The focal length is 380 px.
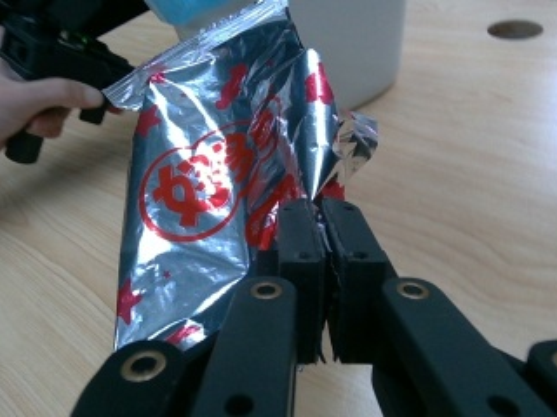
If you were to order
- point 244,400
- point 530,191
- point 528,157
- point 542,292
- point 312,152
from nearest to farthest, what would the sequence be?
point 244,400 → point 312,152 → point 542,292 → point 530,191 → point 528,157

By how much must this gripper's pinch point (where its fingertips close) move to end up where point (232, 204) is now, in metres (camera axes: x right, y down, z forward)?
(-0.026, -0.010, 0.019)

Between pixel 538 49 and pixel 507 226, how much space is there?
0.753ft

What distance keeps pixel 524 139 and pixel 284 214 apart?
0.797 ft

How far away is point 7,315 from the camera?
239mm

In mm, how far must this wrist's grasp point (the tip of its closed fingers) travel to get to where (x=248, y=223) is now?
26

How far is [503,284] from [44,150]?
0.41 metres

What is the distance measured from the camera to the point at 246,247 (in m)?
0.12

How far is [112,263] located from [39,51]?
153mm

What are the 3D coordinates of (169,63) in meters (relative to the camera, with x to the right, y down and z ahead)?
(-0.046, -0.062, 0.162)

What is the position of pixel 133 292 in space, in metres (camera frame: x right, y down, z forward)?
(-0.044, 0.026, 0.114)

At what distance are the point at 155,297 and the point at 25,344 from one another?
0.17 meters

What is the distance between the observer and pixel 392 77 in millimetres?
332

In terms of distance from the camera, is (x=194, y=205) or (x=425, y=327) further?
(x=194, y=205)

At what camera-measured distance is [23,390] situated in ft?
0.66

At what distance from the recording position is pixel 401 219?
234mm

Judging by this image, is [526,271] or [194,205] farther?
[526,271]

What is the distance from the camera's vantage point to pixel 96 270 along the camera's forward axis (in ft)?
0.82

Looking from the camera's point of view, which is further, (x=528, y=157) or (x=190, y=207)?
(x=528, y=157)

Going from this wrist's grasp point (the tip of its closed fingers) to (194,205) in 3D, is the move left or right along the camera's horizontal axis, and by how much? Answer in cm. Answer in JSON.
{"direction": "left", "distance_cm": 3.9}

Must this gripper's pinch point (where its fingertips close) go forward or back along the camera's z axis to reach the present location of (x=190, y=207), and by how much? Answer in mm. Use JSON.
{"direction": "forward", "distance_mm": 18}

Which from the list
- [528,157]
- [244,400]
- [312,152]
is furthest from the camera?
[528,157]

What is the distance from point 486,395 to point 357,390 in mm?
137

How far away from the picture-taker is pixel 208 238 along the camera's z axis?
4.91 inches

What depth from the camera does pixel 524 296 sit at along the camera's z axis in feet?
0.61

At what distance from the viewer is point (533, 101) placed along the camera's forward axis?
11.52 inches

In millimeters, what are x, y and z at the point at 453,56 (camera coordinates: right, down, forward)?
(170, -148, 363)
